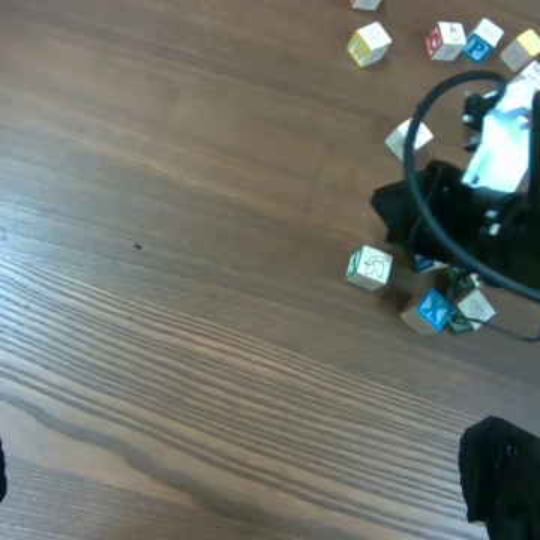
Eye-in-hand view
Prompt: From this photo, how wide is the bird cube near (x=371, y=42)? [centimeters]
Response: Edge to edge, the bird cube near (x=371, y=42) spans 4 cm.

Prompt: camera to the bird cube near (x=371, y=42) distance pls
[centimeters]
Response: Along the camera's viewing axis, the bird cube near (x=371, y=42) is 52 cm out.

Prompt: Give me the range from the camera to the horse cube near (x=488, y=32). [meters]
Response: The depth of the horse cube near (x=488, y=32) is 0.56 m.

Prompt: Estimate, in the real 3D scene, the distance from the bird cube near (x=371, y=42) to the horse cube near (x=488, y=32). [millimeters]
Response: The bird cube near (x=371, y=42) and the horse cube near (x=488, y=32) sit about 152 mm from each other.

